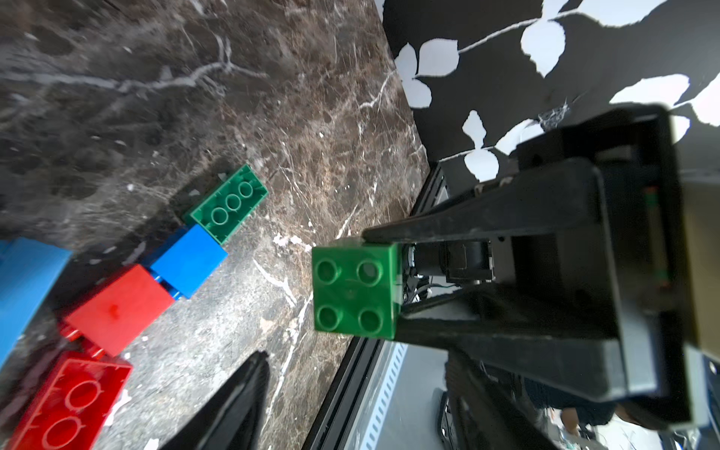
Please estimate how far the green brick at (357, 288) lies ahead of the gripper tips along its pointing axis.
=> approx. 0.4 inches
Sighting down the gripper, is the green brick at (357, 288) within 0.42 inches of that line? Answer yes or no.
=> no
